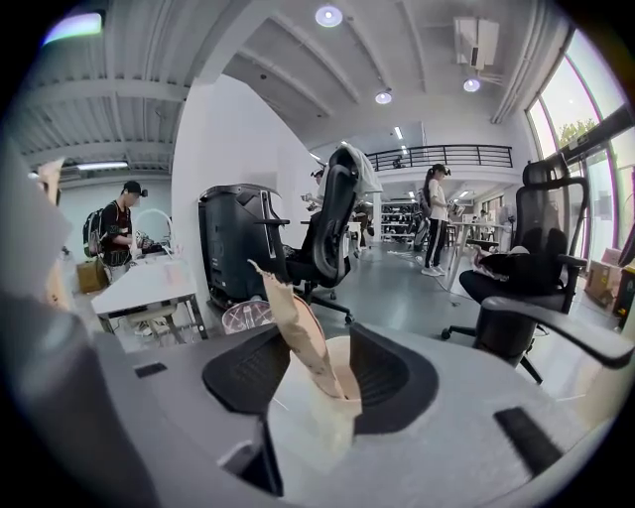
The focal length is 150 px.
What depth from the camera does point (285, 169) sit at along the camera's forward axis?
2003mm

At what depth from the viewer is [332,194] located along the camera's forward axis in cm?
75.7

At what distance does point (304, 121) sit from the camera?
16.913ft

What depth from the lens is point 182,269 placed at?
0.533 m

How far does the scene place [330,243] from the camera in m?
0.898

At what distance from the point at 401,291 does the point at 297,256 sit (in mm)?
1218

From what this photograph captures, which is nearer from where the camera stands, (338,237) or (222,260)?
(338,237)

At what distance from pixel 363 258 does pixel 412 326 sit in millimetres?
2315

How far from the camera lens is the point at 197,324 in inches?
22.01

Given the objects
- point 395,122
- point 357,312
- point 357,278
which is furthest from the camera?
point 395,122

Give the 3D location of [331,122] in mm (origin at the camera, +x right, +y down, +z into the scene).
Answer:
(519, -5423, 5193)

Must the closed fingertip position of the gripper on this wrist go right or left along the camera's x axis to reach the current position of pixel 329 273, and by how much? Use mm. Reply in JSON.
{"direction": "right", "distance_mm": 66}

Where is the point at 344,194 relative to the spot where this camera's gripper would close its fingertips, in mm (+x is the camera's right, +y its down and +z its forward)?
(156, -382, 744)

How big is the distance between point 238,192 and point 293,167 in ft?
4.232

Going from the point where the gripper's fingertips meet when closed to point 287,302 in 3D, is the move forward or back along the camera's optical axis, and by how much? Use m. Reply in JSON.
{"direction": "back", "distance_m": 0.037}

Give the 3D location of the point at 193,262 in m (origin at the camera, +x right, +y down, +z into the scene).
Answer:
(-1.150, 0.112, 1.131)

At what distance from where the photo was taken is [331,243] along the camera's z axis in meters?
0.906

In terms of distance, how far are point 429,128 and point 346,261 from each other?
6.314 metres

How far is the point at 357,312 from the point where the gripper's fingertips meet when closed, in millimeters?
1192

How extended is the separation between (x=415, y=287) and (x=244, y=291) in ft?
5.856

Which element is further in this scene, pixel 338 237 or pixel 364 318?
pixel 364 318

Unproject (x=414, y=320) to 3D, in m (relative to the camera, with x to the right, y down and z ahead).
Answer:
(0.713, 0.534, 0.956)

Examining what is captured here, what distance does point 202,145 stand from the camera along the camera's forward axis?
43.06 inches

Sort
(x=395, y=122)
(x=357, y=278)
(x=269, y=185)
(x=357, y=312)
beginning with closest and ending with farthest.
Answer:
1. (x=357, y=312)
2. (x=357, y=278)
3. (x=269, y=185)
4. (x=395, y=122)

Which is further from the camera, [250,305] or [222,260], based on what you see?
[222,260]

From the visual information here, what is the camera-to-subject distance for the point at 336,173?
708 mm

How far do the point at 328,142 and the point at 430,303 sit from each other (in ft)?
24.708
